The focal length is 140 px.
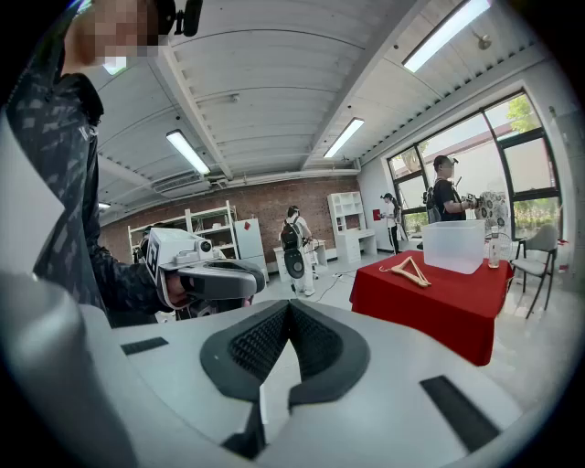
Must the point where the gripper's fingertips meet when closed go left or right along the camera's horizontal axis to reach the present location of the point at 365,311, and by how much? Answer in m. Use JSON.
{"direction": "right", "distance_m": 0.517}

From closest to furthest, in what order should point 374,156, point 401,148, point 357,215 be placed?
point 401,148 < point 374,156 < point 357,215

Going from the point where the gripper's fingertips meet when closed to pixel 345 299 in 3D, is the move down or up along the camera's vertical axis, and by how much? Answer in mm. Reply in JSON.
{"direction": "down", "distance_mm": 989}

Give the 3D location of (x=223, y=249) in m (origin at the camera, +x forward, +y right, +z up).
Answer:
(3.236, -1.675, -0.464)

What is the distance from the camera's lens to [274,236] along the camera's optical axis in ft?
12.459

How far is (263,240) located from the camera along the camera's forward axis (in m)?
3.740

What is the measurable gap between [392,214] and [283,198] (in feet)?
9.606

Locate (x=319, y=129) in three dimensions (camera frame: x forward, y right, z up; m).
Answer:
(2.224, 0.537, 1.914)

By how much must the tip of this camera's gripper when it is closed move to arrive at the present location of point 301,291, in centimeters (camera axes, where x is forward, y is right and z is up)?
(224.8, 19.2, -101.5)

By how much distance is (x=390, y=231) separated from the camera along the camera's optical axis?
317.7 centimetres

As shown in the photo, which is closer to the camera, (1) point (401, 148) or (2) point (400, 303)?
(2) point (400, 303)

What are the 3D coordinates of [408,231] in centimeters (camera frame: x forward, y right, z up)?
(319.0, 327.4, -0.9)

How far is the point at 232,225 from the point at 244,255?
73.3 cm

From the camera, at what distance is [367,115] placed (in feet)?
6.188

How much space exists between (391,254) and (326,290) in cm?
240.1

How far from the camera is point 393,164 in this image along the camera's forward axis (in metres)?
3.118

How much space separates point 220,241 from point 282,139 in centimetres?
269.4

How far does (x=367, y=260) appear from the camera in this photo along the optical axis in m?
3.414

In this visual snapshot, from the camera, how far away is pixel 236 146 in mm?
2391

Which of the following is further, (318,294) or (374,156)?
(374,156)

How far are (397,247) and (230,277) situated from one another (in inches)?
164.92

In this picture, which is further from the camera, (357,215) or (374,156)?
(357,215)

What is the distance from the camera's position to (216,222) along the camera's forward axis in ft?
11.344

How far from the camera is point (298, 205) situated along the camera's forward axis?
3937 millimetres

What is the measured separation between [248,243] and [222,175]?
181.6 centimetres

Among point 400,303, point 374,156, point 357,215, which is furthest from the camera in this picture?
point 357,215

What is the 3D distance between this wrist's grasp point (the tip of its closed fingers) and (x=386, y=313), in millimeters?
862
